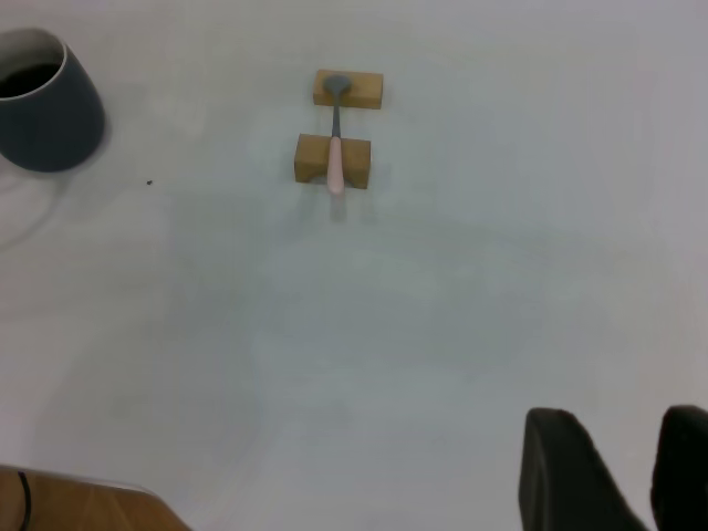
<question>How far away from the viewer does the point at [358, 139] sit?</question>
<answer>50.0 cm</answer>
<question>What's the depth of the point at [101, 513] in this frame?</question>
<answer>37.3 cm</answer>
<question>Compute the depth of the point at [269, 297] in camera coordinates.</question>
<answer>43.8 cm</answer>
<question>Distance between the point at [635, 425] and the point at [358, 139] please</question>
<answer>26.8 cm</answer>
<question>The point at [437, 164] is how far from the camera?</question>
<answer>49.0 cm</answer>
<question>Looking at this photo, what's the depth of the point at [444, 239]?</question>
<answer>46.0 cm</answer>
<question>What is the true 3D distance from the point at [581, 505] to the point at [444, 239]?</question>
<answer>37.5 cm</answer>
<question>Which one is closer up, the point at [581, 505] or the point at [635, 425]?</question>
<answer>The point at [581, 505]</answer>
